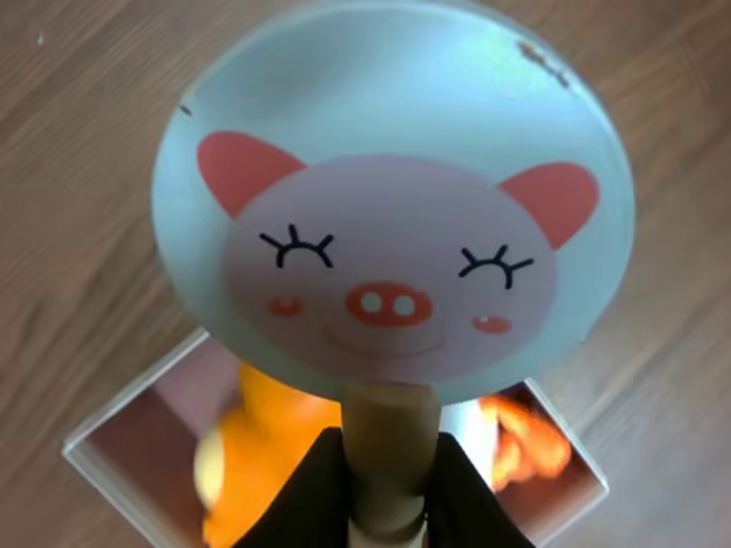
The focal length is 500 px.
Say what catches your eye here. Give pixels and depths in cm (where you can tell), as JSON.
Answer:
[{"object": "container", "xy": [108, 451], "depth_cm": 25.5}, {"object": "round pale-blue pig-face disc", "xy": [390, 229]}]

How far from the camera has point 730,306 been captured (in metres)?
0.324

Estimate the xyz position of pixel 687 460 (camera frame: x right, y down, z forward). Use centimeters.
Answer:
(23.2, 13.5, 34.0)

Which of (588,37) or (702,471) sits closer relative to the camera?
(588,37)

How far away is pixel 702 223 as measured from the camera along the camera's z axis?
1.034 feet

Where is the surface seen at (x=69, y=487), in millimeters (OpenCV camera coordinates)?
(-196, 142, 336)

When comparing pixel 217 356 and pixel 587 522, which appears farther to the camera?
pixel 587 522

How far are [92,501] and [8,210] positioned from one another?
0.641ft

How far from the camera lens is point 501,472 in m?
0.269

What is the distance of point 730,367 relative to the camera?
33.0 centimetres

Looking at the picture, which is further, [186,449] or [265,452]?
[186,449]

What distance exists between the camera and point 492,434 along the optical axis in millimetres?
268

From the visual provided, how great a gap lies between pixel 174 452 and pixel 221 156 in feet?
0.952

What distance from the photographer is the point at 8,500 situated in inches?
13.26

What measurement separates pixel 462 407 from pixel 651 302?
0.529ft

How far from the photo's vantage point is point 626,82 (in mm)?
301

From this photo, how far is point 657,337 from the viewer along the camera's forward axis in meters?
0.326

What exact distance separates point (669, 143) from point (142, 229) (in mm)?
338
